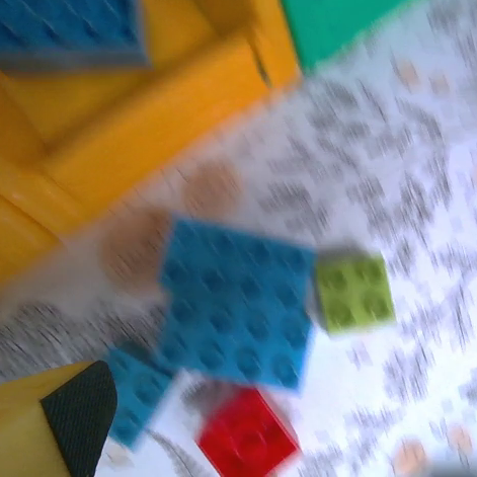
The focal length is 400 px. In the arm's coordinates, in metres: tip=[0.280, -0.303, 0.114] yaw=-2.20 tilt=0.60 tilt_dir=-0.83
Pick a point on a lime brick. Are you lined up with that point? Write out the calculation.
Lime brick: at (352, 292)
Where the gripper would land, going straight down: (280, 340)
Gap right in the image: about 0.032 m
Gap up in the image: about 0.019 m
Image right, in the arm's axes = (cos(yaw), sin(yaw)) = (cos(-2.20), sin(-2.20)) = (-0.589, -0.808)
Image up, in the arm's axes = (-sin(yaw), cos(yaw)) = (0.808, -0.589)
Move = gap right * image right + gap up * image up = 0.032 * (-0.589, -0.808) + 0.019 * (0.808, -0.589) = (-0.003, -0.037) m
Target = tip + move = (0.280, -0.303) + (-0.003, -0.037) = (0.277, -0.340) m
Distance to move = sqrt((-0.003)^2 + (-0.037)^2) = 0.037 m
Lined up (within 0.02 m)? 0.037 >= 0.02, so no
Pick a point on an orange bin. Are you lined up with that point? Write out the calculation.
Orange bin: at (152, 102)
Where the gripper would land, going straight down: (280, 340)
Gap right in the image: about -0.050 m
Gap up in the image: about 0.092 m
Image right, in the arm's axes = (cos(yaw), sin(yaw)) = (cos(-2.20), sin(-2.20)) = (-0.589, -0.808)
Image up, in the arm's axes = (-sin(yaw), cos(yaw)) = (0.808, -0.589)
Move = gap right * image right + gap up * image up = -0.050 * (-0.589, -0.808) + 0.092 * (0.808, -0.589) = (0.104, -0.014) m
Target = tip + move = (0.280, -0.303) + (0.104, -0.014) = (0.384, -0.317) m
Distance to move = sqrt(0.104^2 + (-0.014)^2) = 0.105 m
Lined up (within 0.02 m)? 0.105 >= 0.02, so no
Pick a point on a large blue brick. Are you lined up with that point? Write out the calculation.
Large blue brick: at (238, 300)
Where the gripper would land, going straight down: (280, 340)
Gap right in the image: about -0.017 m
Gap up in the image: about 0.017 m
Image right, in the arm's axes = (cos(yaw), sin(yaw)) = (cos(-2.20), sin(-2.20)) = (-0.589, -0.808)
Image up, in the arm's axes = (-sin(yaw), cos(yaw)) = (0.808, -0.589)
Move = gap right * image right + gap up * image up = -0.017 * (-0.589, -0.808) + 0.017 * (0.808, -0.589) = (0.024, 0.004) m
Target = tip + move = (0.280, -0.303) + (0.024, 0.004) = (0.304, -0.299) m
Distance to move = sqrt(0.024^2 + 0.004^2) = 0.024 m
Lined up (within 0.02 m)? 0.024 >= 0.02, so no
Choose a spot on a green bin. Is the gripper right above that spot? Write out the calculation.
Green bin: at (344, 16)
Where the gripper would land, going straight down: (280, 340)
Gap right in the image: about 0.028 m
Gap up in the image: about 0.135 m
Image right, in the arm's axes = (cos(yaw), sin(yaw)) = (cos(-2.20), sin(-2.20)) = (-0.589, -0.808)
Image up, in the arm's axes = (-sin(yaw), cos(yaw)) = (0.808, -0.589)
Move = gap right * image right + gap up * image up = 0.028 * (-0.589, -0.808) + 0.135 * (0.808, -0.589) = (0.093, -0.102) m
Target = tip + move = (0.280, -0.303) + (0.093, -0.102) = (0.373, -0.405) m
Distance to move = sqrt(0.093^2 + (-0.102)^2) = 0.138 m
Lined up (within 0.02 m)? 0.138 >= 0.02, so no
